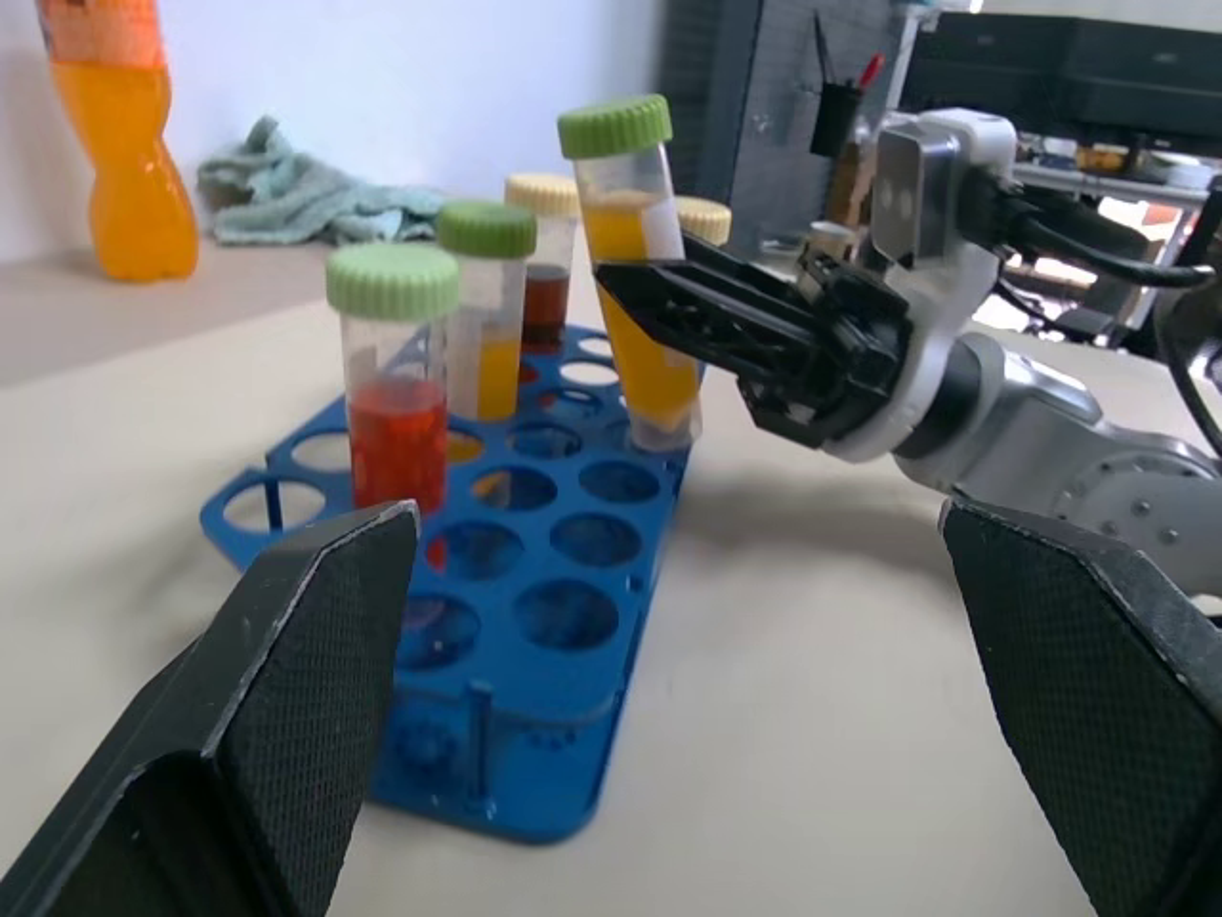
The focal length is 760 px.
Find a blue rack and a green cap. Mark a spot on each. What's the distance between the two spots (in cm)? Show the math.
Blue rack: at (520, 639), depth ≈ 18.4 cm
Green cap: at (625, 125), depth ≈ 21.3 cm
Offset across the image ≈ 14.2 cm
Depth offset = 21.3 - 18.4 = 2.9 cm
Distance = √(offset across the image² + depth offset²) = √(14.2² + 2.9²) = 14.5 cm
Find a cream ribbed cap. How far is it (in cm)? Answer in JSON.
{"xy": [707, 220], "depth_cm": 29.8}
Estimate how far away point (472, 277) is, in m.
0.253
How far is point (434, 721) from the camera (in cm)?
19.5
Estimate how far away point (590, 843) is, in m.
0.184
